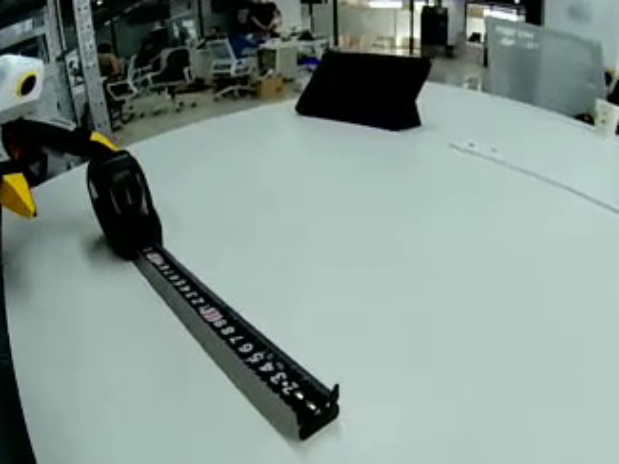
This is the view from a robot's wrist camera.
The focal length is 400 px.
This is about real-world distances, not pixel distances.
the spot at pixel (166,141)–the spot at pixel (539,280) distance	57.5 centimetres
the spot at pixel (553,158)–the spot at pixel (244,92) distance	447.5 centimetres
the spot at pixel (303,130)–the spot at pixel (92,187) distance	36.3 centimetres
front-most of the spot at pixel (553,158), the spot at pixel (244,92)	the spot at pixel (553,158)
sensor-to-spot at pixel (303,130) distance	62.0 centimetres
